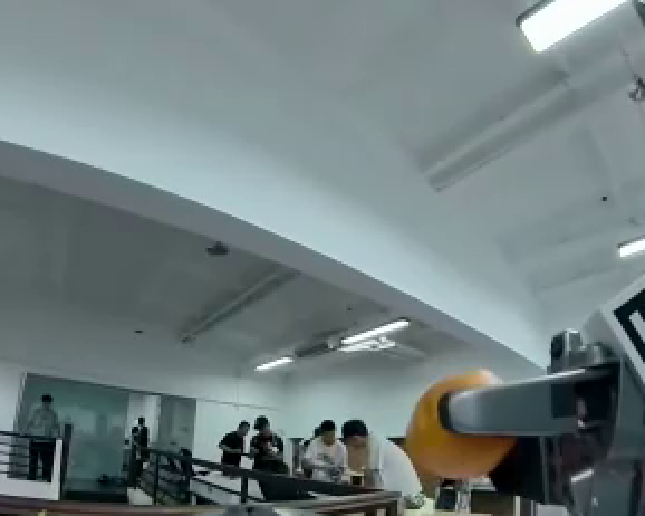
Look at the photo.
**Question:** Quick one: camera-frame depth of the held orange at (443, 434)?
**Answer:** Estimated at 0.6 feet.

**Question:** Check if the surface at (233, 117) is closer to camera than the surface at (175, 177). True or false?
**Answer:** False

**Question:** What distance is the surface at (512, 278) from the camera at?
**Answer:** Depth: 13.1 feet.

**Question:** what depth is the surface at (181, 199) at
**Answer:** The camera is 4.2 feet from the surface at (181, 199).

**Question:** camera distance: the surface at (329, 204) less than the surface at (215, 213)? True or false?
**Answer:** False

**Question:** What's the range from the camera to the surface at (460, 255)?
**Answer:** Estimated at 10.0 feet.

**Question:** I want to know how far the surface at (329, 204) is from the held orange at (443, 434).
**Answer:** Roughly 5.9 feet in a straight line.

